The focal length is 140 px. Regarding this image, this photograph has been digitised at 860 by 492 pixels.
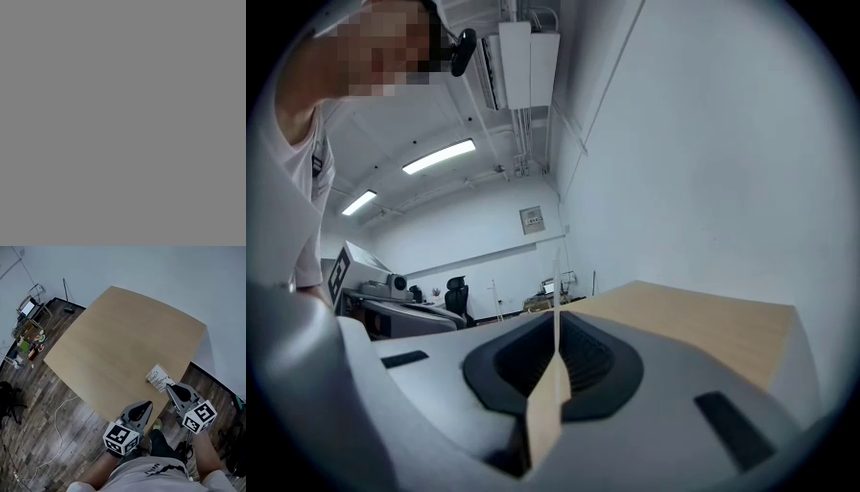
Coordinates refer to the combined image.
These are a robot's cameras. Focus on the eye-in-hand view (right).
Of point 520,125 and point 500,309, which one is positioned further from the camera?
point 500,309

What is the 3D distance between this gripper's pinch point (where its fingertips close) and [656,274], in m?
0.962

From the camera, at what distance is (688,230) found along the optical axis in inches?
20.59

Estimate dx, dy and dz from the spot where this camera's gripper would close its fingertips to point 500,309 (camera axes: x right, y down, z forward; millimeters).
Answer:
(-1151, 1308, 2630)

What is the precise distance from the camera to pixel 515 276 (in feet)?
9.281

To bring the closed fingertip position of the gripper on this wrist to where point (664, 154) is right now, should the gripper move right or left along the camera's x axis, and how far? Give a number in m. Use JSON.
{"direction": "right", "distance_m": 0.519}

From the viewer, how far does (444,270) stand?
2.675 m

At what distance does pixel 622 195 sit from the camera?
0.960 meters

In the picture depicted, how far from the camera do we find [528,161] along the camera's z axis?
2588 millimetres

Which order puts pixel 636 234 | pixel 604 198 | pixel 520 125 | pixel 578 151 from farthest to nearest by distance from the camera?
pixel 520 125
pixel 578 151
pixel 604 198
pixel 636 234

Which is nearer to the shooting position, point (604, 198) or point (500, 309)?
point (604, 198)

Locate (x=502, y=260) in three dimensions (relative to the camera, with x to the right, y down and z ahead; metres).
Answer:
(-1.077, 0.361, 2.823)

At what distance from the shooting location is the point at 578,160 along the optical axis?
4.833ft

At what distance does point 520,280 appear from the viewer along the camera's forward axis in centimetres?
282.9

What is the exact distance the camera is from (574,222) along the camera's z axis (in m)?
2.323

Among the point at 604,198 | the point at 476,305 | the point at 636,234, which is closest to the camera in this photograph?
the point at 636,234

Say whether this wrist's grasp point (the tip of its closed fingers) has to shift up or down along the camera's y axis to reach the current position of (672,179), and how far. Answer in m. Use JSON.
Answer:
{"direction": "up", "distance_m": 0.350}

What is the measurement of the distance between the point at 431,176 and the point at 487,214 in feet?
4.770

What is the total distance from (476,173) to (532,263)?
2119 mm

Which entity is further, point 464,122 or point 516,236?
point 516,236

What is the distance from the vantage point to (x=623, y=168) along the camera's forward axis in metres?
0.853

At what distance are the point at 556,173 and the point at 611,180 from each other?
1824 mm

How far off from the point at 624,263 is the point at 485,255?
260.3cm

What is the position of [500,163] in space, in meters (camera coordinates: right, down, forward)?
(-0.968, -1.369, 2.233)

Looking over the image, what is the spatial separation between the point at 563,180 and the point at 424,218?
317.2 centimetres

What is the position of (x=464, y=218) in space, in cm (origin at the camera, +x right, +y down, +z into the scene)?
(-192.8, -51.5, 273.8)

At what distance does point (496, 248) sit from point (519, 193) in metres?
1.215
